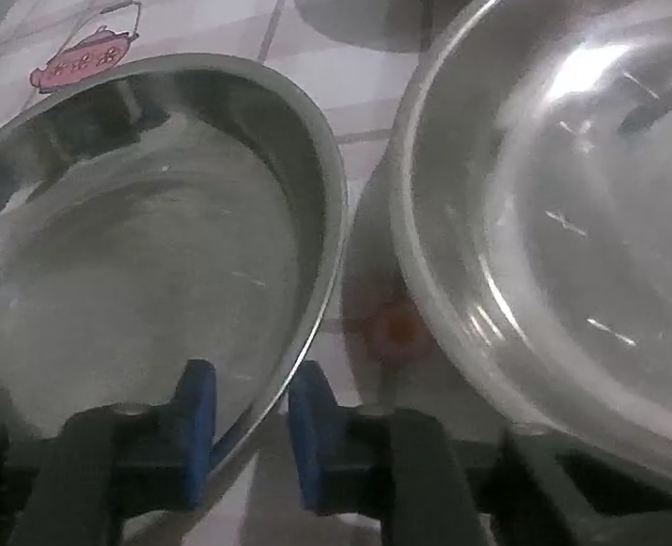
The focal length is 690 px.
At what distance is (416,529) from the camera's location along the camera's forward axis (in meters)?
0.070

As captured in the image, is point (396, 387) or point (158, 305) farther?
point (158, 305)

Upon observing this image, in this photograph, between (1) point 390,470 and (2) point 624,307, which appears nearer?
(1) point 390,470

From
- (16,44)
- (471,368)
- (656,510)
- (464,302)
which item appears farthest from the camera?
(16,44)

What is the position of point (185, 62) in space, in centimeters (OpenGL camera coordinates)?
(-5.4, 7.6, -24.2)

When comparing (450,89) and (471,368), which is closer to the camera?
(471,368)

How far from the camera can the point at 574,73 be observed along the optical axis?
0.211 m

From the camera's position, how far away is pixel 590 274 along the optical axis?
7.17 inches

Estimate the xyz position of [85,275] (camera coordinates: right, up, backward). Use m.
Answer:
(-0.082, -0.002, -0.221)

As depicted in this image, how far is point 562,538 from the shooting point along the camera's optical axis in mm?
68

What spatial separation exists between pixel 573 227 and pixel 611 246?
0.012 meters

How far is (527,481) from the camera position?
8.1 centimetres

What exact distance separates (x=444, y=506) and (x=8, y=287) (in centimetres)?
19.9

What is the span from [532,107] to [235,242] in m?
0.100

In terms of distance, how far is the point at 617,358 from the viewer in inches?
6.54

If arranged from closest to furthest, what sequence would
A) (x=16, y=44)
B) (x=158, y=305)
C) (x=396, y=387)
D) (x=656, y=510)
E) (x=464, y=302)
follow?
(x=656, y=510) → (x=464, y=302) → (x=396, y=387) → (x=158, y=305) → (x=16, y=44)

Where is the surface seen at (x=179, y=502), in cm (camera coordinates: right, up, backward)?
(-2.0, -3.1, -8.8)

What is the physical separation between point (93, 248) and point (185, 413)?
0.459 feet

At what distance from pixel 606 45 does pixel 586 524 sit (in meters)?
0.188

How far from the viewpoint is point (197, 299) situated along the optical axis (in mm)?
201

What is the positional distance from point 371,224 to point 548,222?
0.054 meters

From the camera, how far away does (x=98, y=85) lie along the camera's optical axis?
24.7 cm

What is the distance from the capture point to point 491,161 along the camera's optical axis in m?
0.199
